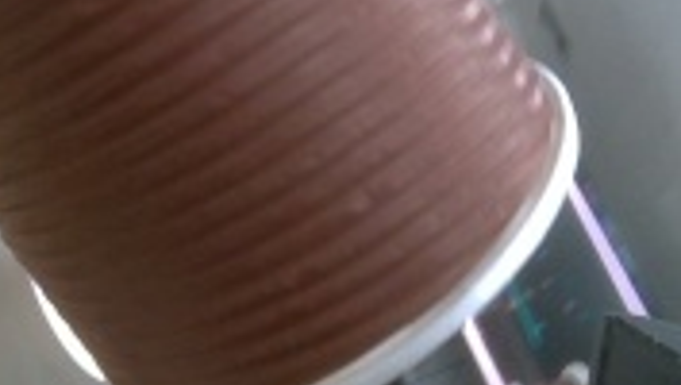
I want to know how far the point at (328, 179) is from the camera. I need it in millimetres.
89 mm.

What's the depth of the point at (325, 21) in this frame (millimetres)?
87 mm or so.

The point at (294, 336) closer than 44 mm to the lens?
no

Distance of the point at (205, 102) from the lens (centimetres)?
8.3 cm, roughly.

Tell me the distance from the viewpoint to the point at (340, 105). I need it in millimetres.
Approximately 88 mm.

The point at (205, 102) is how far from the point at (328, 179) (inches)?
About 0.6 in, straight-line.

